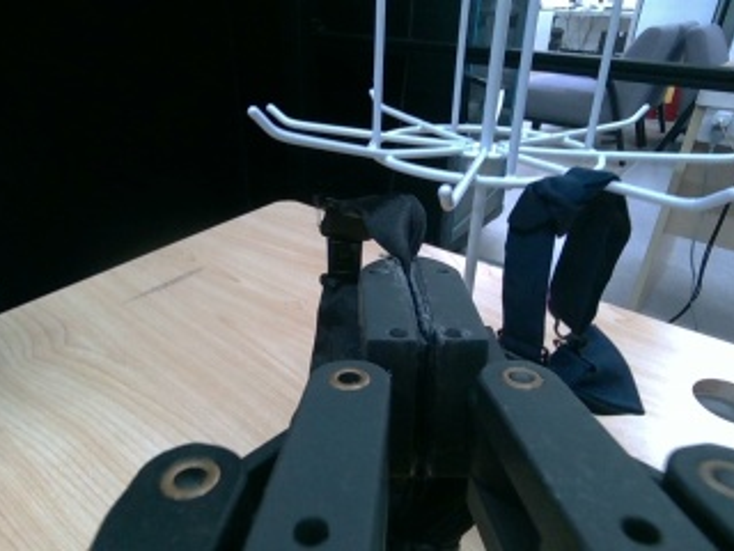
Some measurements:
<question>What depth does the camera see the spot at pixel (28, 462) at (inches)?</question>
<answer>12.3</answer>
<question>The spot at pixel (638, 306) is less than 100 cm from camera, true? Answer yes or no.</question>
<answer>No.</answer>
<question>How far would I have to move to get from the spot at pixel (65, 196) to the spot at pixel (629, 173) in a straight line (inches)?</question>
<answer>108.1</answer>
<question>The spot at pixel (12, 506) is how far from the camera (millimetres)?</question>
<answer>287</answer>
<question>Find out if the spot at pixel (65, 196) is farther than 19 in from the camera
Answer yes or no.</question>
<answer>Yes.</answer>
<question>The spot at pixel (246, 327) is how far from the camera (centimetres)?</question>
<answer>44.1</answer>
